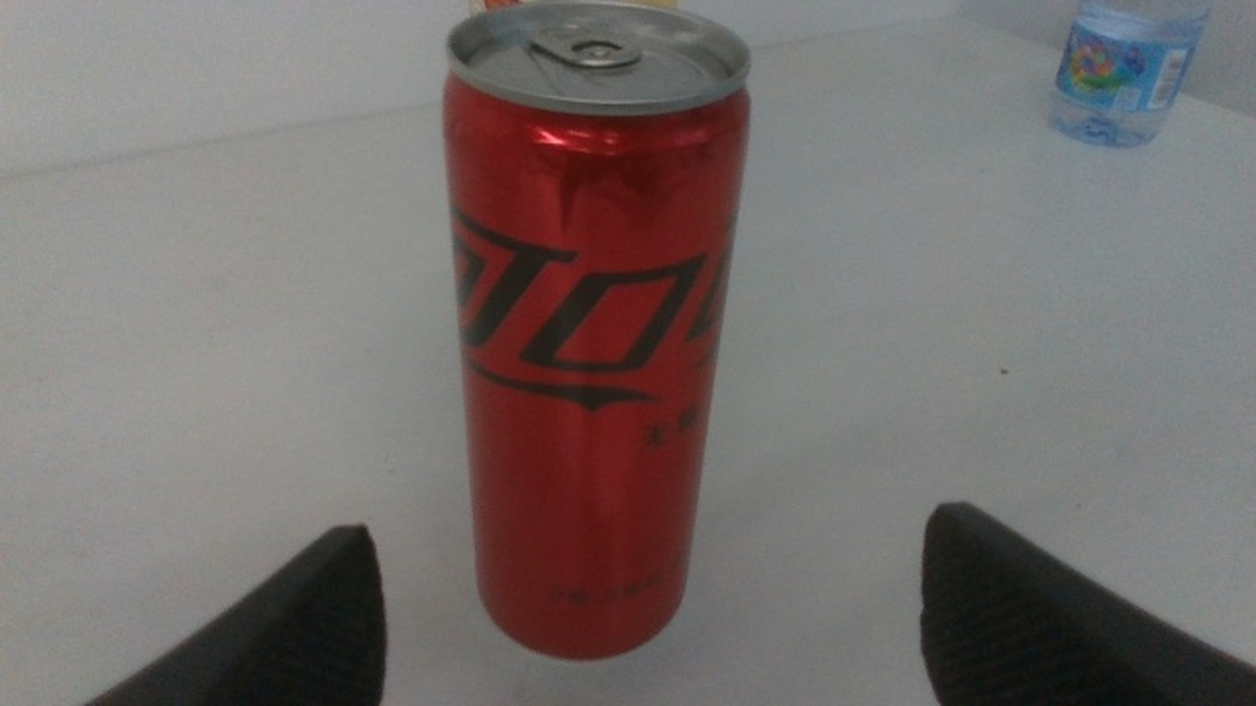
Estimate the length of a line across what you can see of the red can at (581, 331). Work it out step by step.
True size ≈ 5.3 cm
Edges: (460, 331), (719, 331)
Size in the image = 719 - 460 = 259 px
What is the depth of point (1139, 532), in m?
0.273
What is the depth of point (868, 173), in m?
0.483
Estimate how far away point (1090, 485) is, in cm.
28.8
